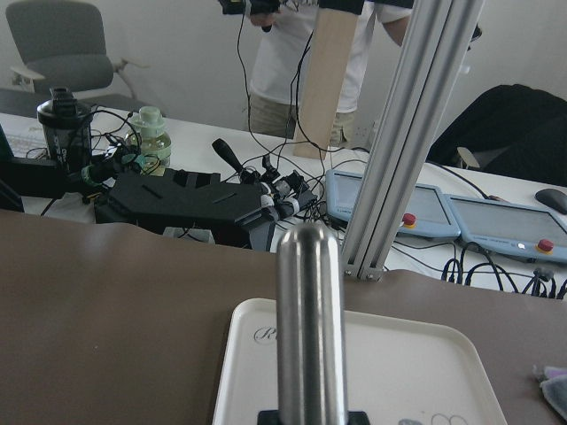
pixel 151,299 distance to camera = 57.5 centimeters
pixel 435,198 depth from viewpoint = 107.3 centimeters
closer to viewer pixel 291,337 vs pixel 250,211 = pixel 291,337
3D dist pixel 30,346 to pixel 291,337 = 47.8 centimeters
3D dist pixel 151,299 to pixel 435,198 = 78.0 centimeters
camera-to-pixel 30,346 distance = 47.6 centimeters
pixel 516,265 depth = 89.9 centimeters
